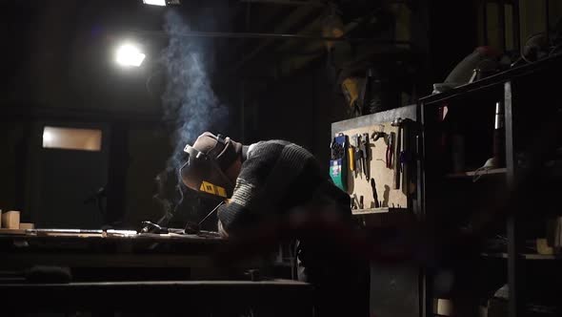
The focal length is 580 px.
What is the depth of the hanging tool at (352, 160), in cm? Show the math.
Edges: (351, 145), (352, 172)
Real size across the line of sight ≈ 24.8 cm
Size in the image = √((352 − 351)² + (172 − 145)²) = 27 px
Depth = focal length × real size / size in the image = 580 × 24.8 / 27 = 532.7 cm
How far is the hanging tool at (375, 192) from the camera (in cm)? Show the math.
Edges: (371, 177), (377, 207)
Real size across the line of sight ≈ 25.9 cm
Size in the image = √((377 − 371)² + (207 − 177)²) = 31 px
Depth = focal length × real size / size in the image = 580 × 25.9 / 31 = 484.6 cm
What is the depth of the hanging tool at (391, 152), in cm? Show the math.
Edges: (391, 131), (390, 169)
Real size across the line of sight ≈ 30.9 cm
Size in the image = √((391 − 390)² + (169 − 131)²) = 38 px
Depth = focal length × real size / size in the image = 580 × 30.9 / 38 = 471.6 cm
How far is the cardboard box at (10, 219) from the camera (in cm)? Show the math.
Edges: (11, 210), (11, 229)
Real size across the line of sight ≈ 12.7 cm
Size in the image = 229 − 210 = 19 px
Depth = focal length × real size / size in the image = 580 × 12.7 / 19 = 387.7 cm
